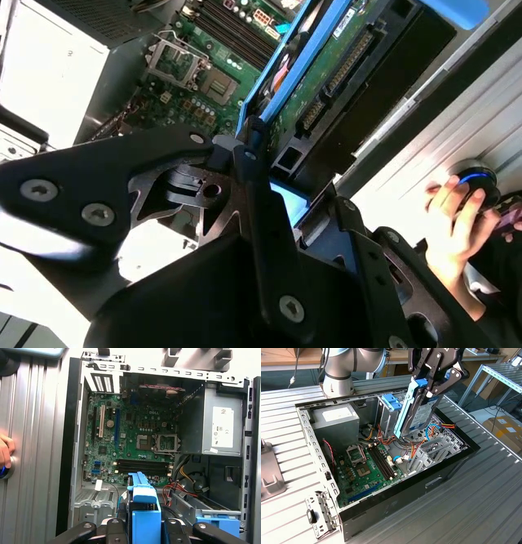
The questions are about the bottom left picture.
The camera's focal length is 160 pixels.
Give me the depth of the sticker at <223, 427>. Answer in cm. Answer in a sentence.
Seen from the camera, the sticker at <223, 427> lies at a depth of 31.2 centimetres.
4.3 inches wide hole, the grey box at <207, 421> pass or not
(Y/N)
N.
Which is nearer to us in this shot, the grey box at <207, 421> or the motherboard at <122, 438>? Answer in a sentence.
Between the grey box at <207, 421> and the motherboard at <122, 438>, the one closer to the camera is the grey box.
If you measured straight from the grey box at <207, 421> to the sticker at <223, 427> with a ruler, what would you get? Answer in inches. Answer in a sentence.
The Euclidean distance from the grey box at <207, 421> to the sticker at <223, 427> measures 1.3 inches.
